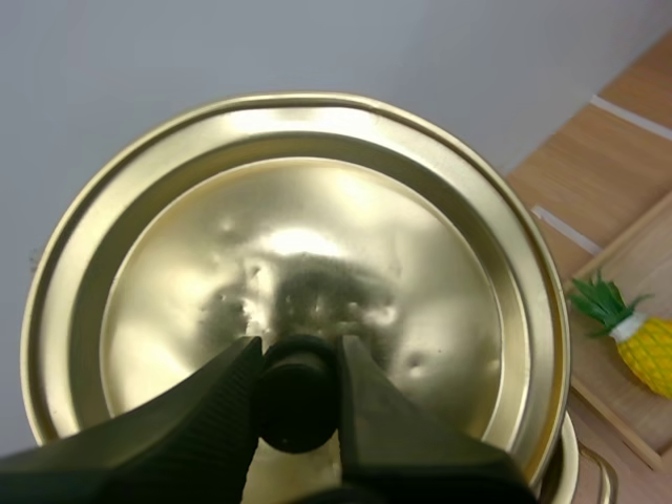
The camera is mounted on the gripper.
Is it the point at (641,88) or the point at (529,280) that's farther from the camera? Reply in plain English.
Seen from the camera, of the point at (641,88) and the point at (529,280) the further one is the point at (641,88).
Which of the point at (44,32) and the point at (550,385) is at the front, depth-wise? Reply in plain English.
Between the point at (44,32) and the point at (550,385), the lens is nearest to the point at (550,385).
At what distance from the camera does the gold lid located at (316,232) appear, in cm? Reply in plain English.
Seen from the camera, the gold lid located at (316,232) lies at a depth of 13.6cm.
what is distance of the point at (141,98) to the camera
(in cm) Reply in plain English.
The point at (141,98) sits 21.4cm from the camera.
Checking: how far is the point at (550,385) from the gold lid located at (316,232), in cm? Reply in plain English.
Measured in 3D, the distance from the point at (550,385) to the gold lid located at (316,232) is 9.1cm.
